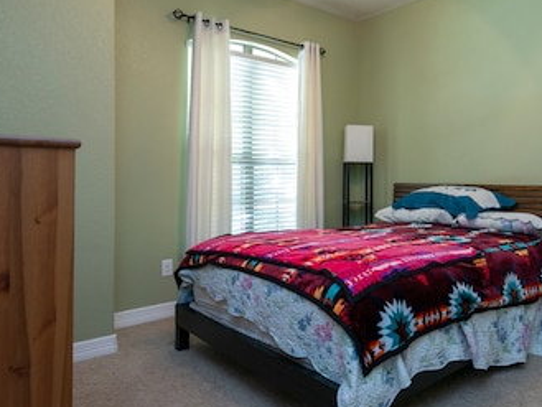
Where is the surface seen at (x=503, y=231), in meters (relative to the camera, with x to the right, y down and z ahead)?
(1.57, 0.19, 2.74)

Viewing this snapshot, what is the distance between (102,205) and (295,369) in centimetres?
169

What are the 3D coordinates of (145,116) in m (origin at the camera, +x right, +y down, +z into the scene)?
(-0.89, -0.66, 3.49)

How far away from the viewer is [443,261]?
6.64 feet

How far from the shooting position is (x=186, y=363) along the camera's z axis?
8.99ft

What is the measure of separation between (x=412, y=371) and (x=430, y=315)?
0.80 ft

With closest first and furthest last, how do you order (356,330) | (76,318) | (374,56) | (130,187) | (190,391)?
(356,330) → (190,391) → (76,318) → (130,187) → (374,56)

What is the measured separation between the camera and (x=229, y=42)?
370cm

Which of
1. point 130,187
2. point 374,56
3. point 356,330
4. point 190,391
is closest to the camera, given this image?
point 356,330

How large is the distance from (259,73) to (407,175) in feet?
5.51

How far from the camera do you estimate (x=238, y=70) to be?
3.80m

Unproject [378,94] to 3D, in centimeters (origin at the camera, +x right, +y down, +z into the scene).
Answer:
(112, -113, 437)

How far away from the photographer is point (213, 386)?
95.3 inches

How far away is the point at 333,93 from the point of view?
173 inches

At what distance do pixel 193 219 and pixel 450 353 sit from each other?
219cm

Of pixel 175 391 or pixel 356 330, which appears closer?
pixel 356 330

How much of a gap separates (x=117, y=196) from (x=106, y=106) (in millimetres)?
736

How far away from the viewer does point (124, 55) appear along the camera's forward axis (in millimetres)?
3370

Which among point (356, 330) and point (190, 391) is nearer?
point (356, 330)

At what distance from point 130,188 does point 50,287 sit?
8.44ft

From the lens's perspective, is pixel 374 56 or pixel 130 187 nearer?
pixel 130 187

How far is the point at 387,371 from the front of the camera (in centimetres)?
174

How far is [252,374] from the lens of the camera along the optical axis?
8.29 feet
